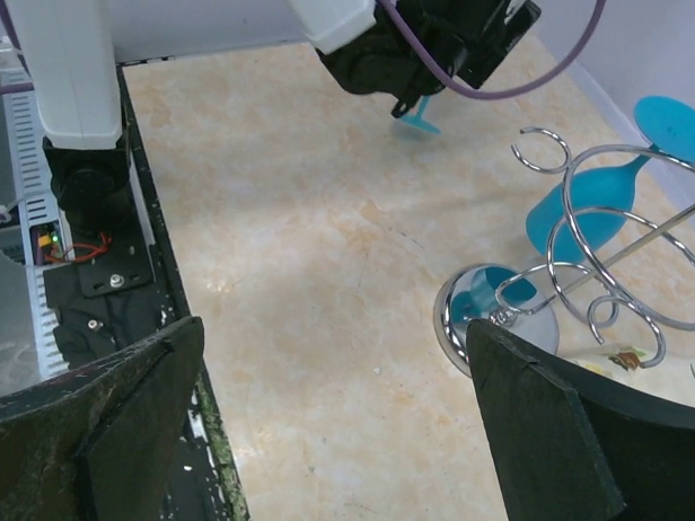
how far away is the spot at (x=125, y=423) from the camera in this shot
A: 9.4 centimeters B: 26.4 centimeters C: 15.7 centimeters D: 5.6 centimeters
-> A
Measured from the camera, is the spot at (x=14, y=280) farther than the spot at (x=499, y=262)?
A: Yes B: No
-> B
what depth is the spot at (x=642, y=334) at
A: 54.5 centimeters B: 35.0 centimeters C: 85.0 centimeters
-> A
What's the as-the-crow-flies distance from the spot at (x=499, y=262) to the spot at (x=210, y=50)?
A: 53.8 centimeters B: 77.1 centimeters
-> A
The spot at (x=125, y=423) and the spot at (x=339, y=160): distance?
A: 80.2 centimeters B: 52.8 centimeters
-> B
